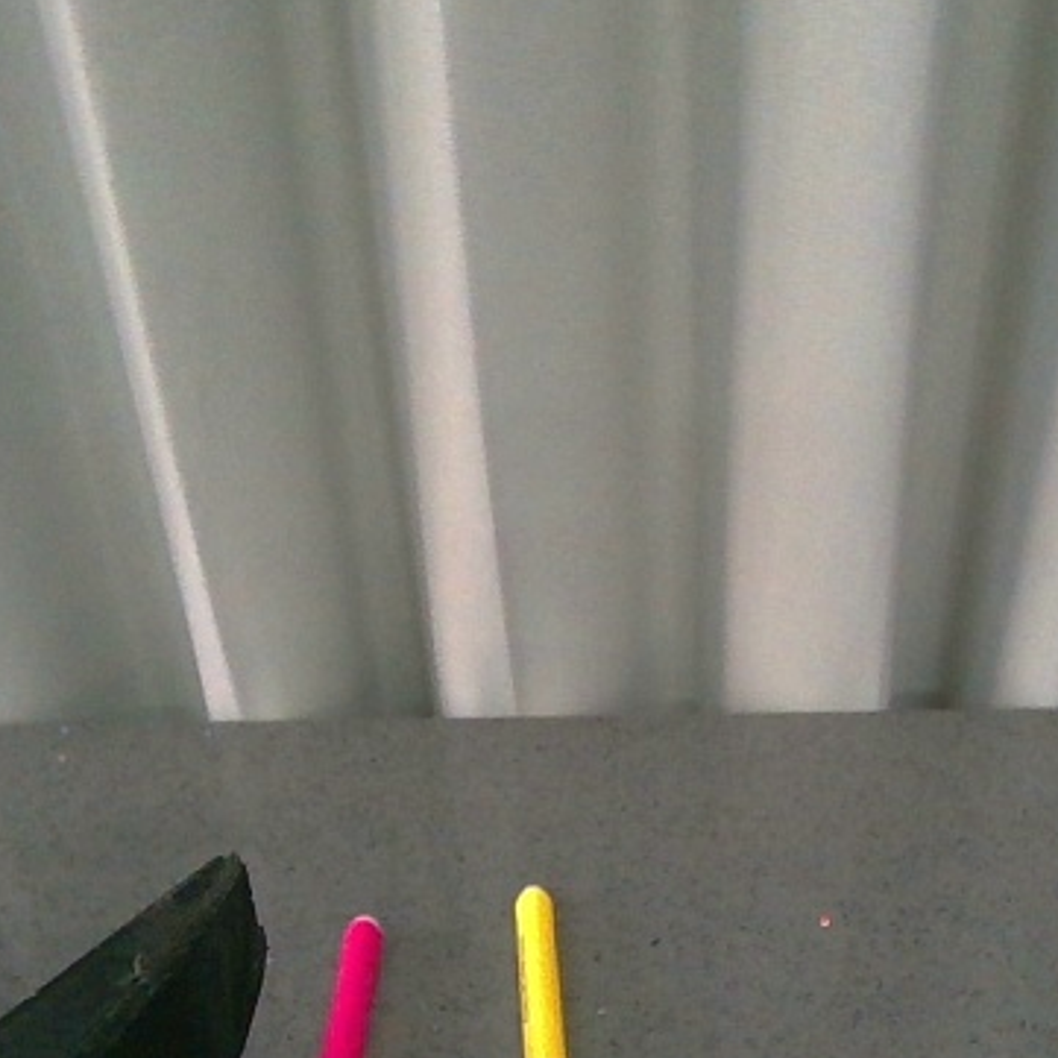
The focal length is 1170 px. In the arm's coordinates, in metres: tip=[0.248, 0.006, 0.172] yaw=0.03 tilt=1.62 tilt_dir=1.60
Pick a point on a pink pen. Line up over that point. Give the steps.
Pink pen: at (344, 1047)
Spot straight below the gripper: below the image
Offset right in the image ≈ -0.121 m
Offset up in the image ≈ 0.239 m
Image right, in the arm's axes = (cos(yaw), sin(yaw)) = (cos(0.03), sin(0.03)) = (1.000, 0.030)
Image up, in the arm's axes = (-sin(yaw), cos(yaw)) = (-0.030, 1.000)
Move = offset right * image right + offset up * image up = -0.121 * (1.000, 0.030) + 0.239 * (-0.030, 1.000) = (-0.128, 0.235) m
Target = tip + move = (0.248, 0.006) + (-0.128, 0.235) = (0.120, 0.241) m
Length of the move = sqrt((-0.128)^2 + 0.235^2) = 0.268 m
Lined up already (within 0.02 m)? 0.268 >= 0.02, so no
